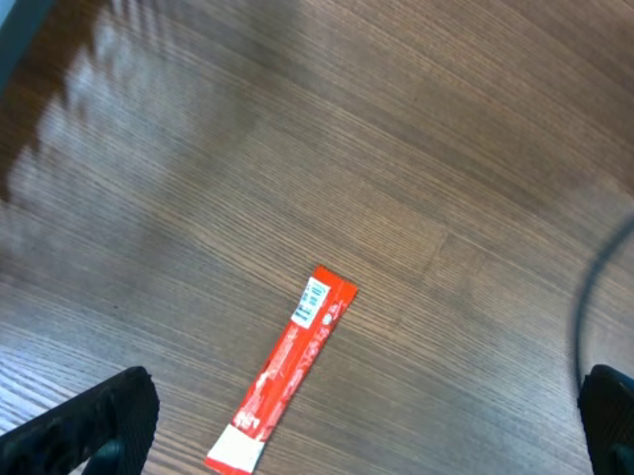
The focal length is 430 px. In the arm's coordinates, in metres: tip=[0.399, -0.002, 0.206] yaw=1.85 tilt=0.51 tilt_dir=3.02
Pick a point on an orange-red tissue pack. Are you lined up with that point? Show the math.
Orange-red tissue pack: at (330, 292)
Going straight down, the gripper lands at: (304, 288)
Gap right in the image ~ 0.019 m
Gap up in the image ~ -0.003 m
Image right, in the arm's axes = (cos(yaw), sin(yaw)) = (cos(1.85), sin(1.85)) = (-0.276, 0.961)
Image up, in the arm's axes = (-sin(yaw), cos(yaw)) = (-0.961, -0.276)
Move = gap right * image right + gap up * image up = 0.019 * (-0.276, 0.961) + (-0.003) * (-0.961, -0.276) = (-0.002, 0.019) m
Target = tip + move = (0.399, -0.002) + (-0.002, 0.019) = (0.397, 0.017) m
Distance to move = sqrt((-0.002)**2 + 0.019**2) = 0.019 m
Lined up (within 0.02 m)? 0.019 < 0.02, so yes
